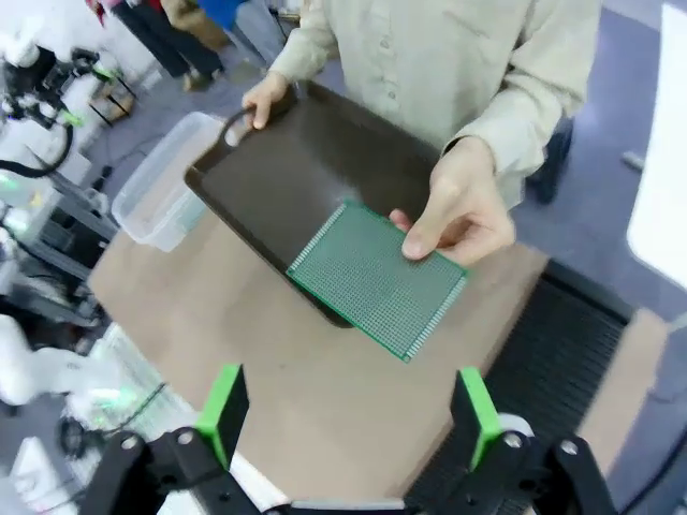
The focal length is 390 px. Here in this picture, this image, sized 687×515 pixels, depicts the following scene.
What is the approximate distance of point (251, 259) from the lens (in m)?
0.769

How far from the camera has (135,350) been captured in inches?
36.16

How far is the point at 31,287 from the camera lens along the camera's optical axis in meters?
1.468

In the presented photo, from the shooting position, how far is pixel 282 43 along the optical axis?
82.71 inches

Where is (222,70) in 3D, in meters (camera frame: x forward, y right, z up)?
(2.427, -0.867, 1.404)

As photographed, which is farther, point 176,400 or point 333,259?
point 176,400

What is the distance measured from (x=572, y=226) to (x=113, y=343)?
1.781m

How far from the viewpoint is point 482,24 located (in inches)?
15.77

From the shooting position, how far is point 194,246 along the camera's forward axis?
2.695 feet

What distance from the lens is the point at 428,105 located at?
0.549m

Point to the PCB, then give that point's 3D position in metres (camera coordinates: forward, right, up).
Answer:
(375, 278), at (0.294, 0.024, -0.010)

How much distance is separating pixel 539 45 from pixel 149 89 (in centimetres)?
312.4

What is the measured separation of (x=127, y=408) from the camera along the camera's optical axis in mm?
867

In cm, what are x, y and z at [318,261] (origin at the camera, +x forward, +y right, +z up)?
(30.6, -2.0, 0.4)

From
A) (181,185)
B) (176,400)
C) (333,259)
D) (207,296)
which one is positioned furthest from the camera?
(181,185)

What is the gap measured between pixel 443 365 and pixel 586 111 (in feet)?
6.067

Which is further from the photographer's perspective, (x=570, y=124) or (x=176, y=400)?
(x=570, y=124)

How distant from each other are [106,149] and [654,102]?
12.315 feet
